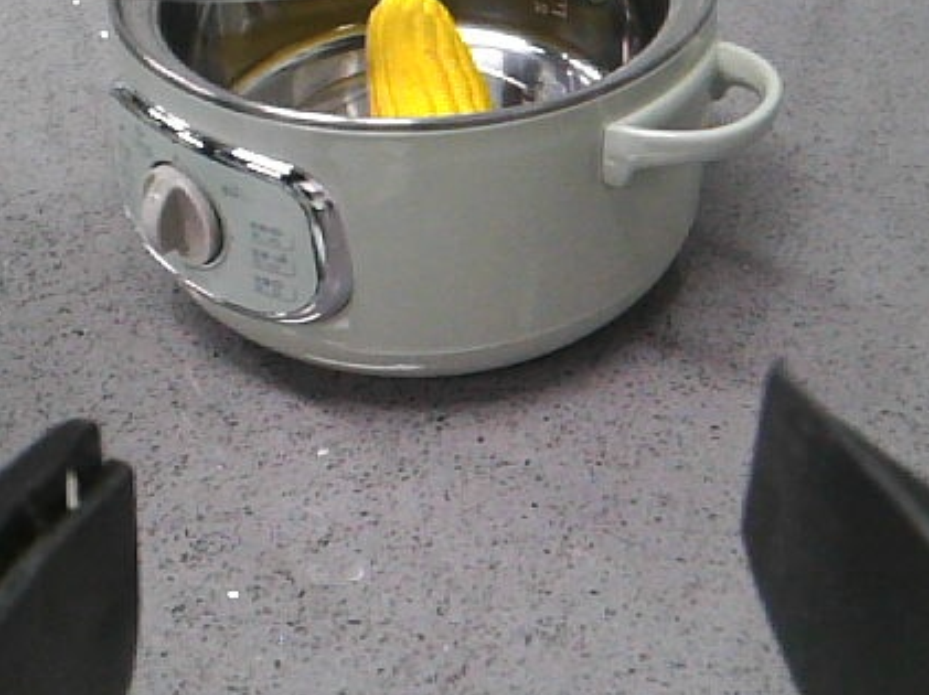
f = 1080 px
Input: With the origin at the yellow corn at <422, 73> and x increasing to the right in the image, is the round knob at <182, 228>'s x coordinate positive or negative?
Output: negative
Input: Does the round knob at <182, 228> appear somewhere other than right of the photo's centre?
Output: yes
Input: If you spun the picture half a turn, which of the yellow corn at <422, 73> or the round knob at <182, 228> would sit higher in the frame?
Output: the round knob
